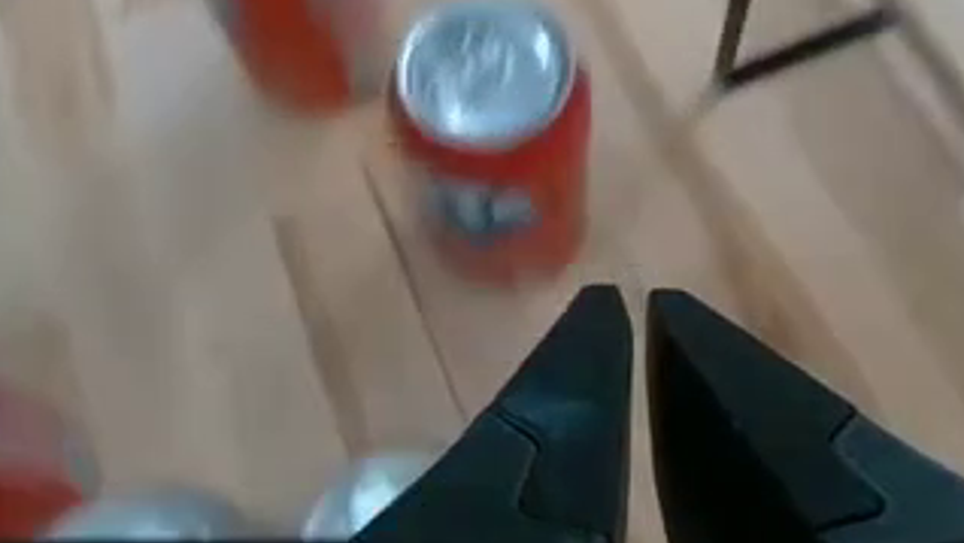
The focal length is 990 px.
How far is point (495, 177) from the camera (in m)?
0.298
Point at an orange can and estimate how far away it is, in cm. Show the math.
Position in the image: (489, 77)
Opposite edges: (398, 139), (589, 139)
Span in the image = 589 − 398 = 191 px
Real span ≈ 5.9 cm
Distance from the camera = focal length × real span ÷ span in the image = 990 × 5.9 ÷ 191 = 30.6 cm
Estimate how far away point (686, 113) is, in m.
0.433
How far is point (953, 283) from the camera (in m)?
0.397
